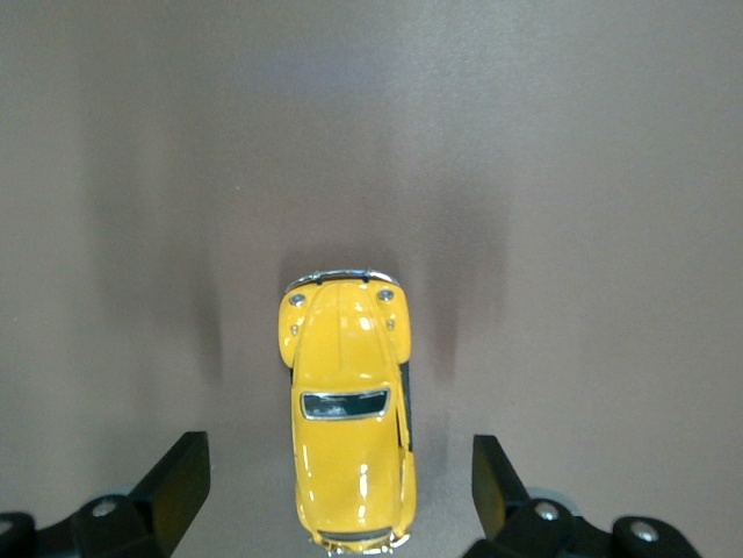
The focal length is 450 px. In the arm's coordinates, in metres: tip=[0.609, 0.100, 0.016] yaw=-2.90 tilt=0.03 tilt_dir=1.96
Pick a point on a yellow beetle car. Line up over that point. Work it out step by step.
Yellow beetle car: pixel (344, 320)
Spot straight below the gripper: (344, 444)
Offset right in the image: about 0.002 m
Offset up in the image: about 0.050 m
Image right, in the arm's axes = (cos(yaw), sin(yaw)) = (cos(-2.90), sin(-2.90)) = (-0.971, -0.239)
Image up, in the arm's axes = (-sin(yaw), cos(yaw)) = (0.239, -0.971)
Move = offset right * image right + offset up * image up = 0.002 * (-0.971, -0.239) + 0.050 * (0.239, -0.971) = (0.010, -0.049) m
Target = tip + move = (0.609, 0.100) + (0.010, -0.049) = (0.619, 0.051) m
Length of the move = sqrt(0.010^2 + (-0.049)^2) = 0.050 m
Lined up already (within 0.02 m)? 0.050 >= 0.02, so no
